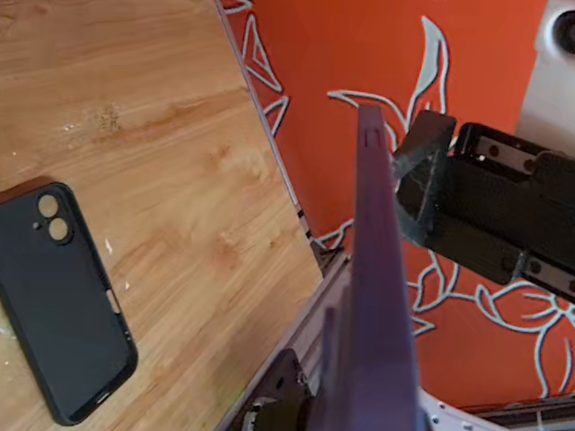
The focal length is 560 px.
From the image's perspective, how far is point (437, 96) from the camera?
700mm

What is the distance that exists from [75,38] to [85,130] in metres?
0.079

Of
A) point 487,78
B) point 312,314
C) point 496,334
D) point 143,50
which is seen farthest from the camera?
point 496,334

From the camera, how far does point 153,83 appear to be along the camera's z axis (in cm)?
56.8

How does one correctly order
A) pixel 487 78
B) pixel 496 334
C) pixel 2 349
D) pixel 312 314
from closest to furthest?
pixel 2 349, pixel 487 78, pixel 312 314, pixel 496 334

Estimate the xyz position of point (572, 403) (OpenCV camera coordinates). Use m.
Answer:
(0.394, 0.237, 0.768)

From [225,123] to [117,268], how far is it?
8.87 inches

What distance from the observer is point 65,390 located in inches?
16.88

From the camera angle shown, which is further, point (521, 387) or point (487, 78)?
point (521, 387)

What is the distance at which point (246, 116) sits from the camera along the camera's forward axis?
69.4 centimetres

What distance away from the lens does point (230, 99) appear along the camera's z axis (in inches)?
26.66

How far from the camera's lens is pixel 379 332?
0.218 feet

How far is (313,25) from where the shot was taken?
0.738 m

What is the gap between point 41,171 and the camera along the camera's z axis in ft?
1.469

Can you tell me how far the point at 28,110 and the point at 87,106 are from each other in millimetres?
56

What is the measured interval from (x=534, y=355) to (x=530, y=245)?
57.8 centimetres

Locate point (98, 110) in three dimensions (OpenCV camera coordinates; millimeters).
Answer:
(-161, -89, 504)

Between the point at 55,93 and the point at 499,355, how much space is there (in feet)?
2.132

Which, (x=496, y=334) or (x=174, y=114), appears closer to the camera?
(x=174, y=114)

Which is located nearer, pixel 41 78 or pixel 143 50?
pixel 41 78

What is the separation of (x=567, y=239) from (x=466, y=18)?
0.469 meters

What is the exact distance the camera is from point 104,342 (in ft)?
1.509

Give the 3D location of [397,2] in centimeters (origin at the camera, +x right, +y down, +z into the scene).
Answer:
(14.4, -25.8, 67.9)
